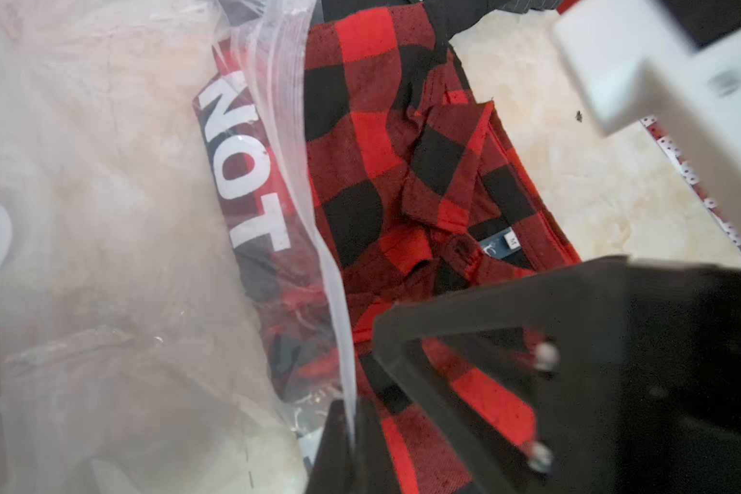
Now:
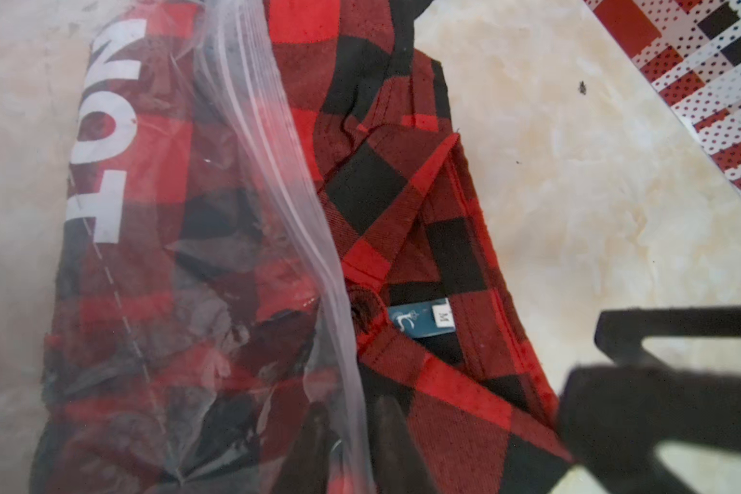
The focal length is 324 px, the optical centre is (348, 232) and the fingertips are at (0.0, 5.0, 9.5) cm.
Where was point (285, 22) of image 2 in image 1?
[352, 43]
